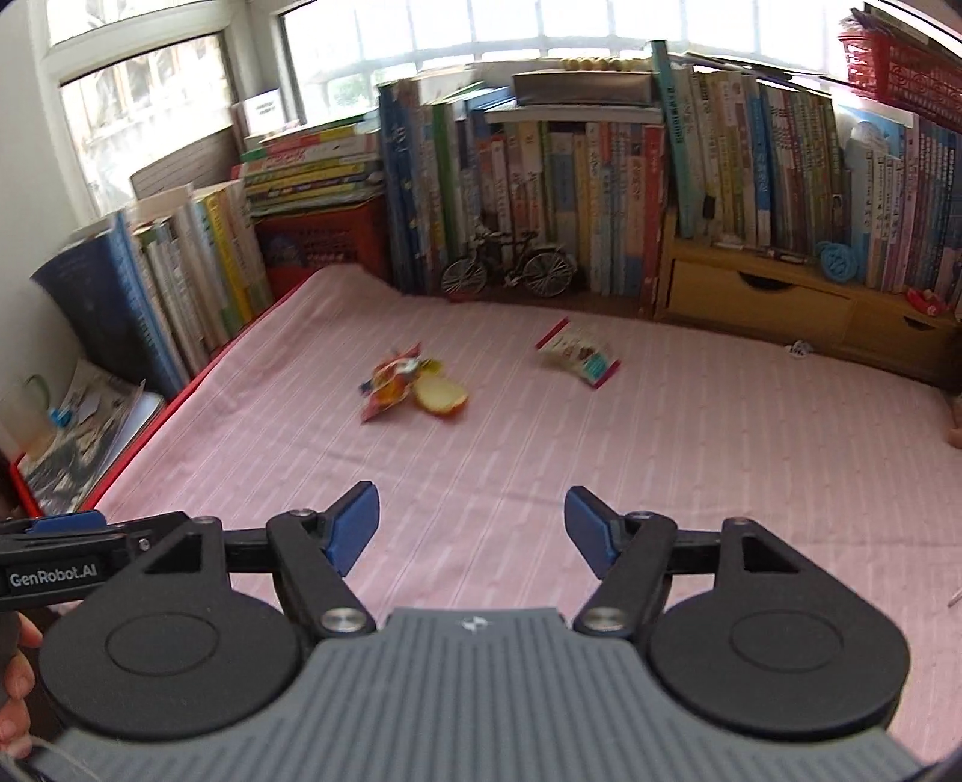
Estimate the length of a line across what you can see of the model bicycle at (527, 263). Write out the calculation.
True size: about 15.4 cm
Edge pixels: (452, 262), (574, 264)
Size in pixels = sqrt((574 - 452)^2 + (264 - 262)^2) = 122 px
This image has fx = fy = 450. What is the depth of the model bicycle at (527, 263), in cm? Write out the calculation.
Depth = focal length * true size / size in pixels = 450 * 15.4 / 122 = 56.8 cm
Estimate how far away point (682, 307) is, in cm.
48.9
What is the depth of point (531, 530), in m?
0.322
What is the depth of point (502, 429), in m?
0.402
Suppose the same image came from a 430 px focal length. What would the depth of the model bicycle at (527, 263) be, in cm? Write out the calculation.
Depth = focal length * true size / size in pixels = 430 * 15.4 / 122 = 54.3 cm
